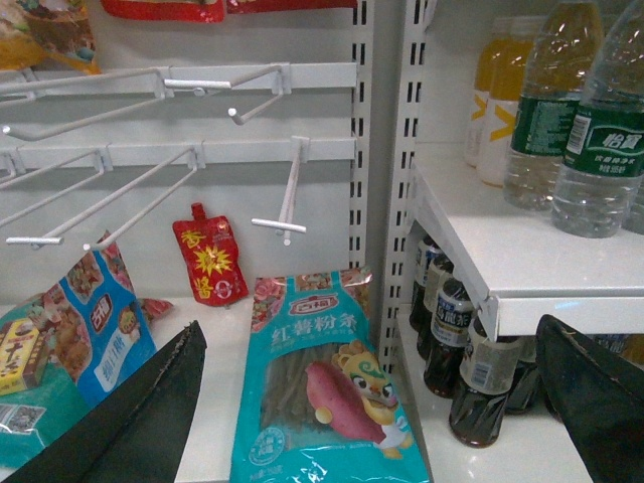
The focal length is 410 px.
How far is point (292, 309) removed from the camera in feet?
2.06

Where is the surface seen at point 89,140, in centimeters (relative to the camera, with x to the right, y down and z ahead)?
(-33.7, -15.5, 56.0)

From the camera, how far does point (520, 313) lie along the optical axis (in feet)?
1.00

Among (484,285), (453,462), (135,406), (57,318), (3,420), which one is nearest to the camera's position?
(135,406)

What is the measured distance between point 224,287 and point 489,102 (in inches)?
18.89

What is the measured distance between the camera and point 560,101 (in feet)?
1.23

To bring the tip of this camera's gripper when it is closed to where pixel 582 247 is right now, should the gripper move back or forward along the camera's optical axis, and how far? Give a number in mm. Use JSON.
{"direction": "forward", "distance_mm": 266}

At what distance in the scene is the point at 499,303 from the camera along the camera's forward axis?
0.30m

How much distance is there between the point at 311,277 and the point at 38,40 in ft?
1.58

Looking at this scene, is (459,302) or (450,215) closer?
(450,215)

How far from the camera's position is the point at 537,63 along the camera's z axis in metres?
0.38

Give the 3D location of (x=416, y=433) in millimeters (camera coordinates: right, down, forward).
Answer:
(118, 253, 558)

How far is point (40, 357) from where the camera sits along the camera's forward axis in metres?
0.48

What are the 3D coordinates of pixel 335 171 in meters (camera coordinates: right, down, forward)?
(0.007, -0.123, 0.624)

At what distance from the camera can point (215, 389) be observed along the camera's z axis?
530mm

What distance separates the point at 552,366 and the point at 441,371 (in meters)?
0.51

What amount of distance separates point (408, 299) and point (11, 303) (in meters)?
0.71

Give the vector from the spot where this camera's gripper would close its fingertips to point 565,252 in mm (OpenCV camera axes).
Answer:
(201, -22, 259)

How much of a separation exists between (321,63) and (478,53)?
21.3 cm

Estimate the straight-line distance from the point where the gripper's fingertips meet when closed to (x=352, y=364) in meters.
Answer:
0.42

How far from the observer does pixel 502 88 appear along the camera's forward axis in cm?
45.3

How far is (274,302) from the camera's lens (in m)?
0.67

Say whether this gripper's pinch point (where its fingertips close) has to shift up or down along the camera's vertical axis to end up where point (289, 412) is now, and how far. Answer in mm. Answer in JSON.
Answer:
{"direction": "down", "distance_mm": 160}

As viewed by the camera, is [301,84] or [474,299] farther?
[301,84]

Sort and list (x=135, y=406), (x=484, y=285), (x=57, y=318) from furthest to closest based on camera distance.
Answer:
(x=57, y=318) > (x=484, y=285) > (x=135, y=406)

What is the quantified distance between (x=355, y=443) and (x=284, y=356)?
161mm

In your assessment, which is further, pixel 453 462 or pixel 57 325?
pixel 453 462
